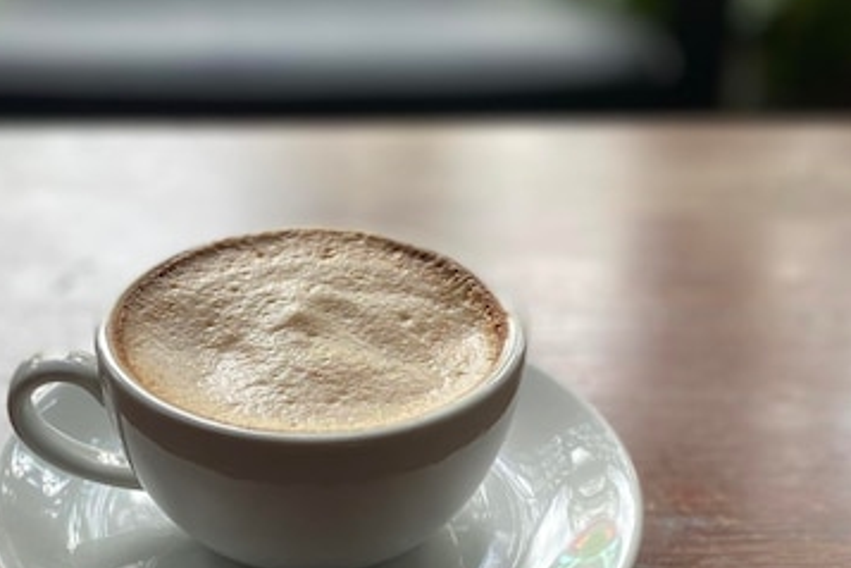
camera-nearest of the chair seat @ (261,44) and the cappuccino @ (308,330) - The cappuccino
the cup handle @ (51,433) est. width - 2.2 cm
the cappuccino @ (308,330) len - 9.8 cm
